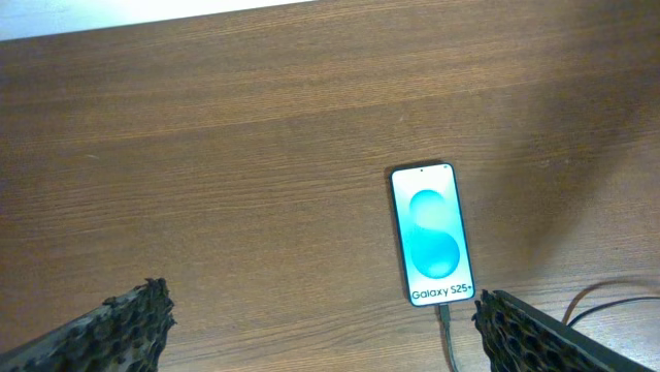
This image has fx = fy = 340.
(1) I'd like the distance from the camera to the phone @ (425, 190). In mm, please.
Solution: About 395 mm.
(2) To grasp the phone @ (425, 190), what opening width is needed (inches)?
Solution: Maybe 3.0 in.
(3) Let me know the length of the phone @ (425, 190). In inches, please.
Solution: It's about 6.2 in long.
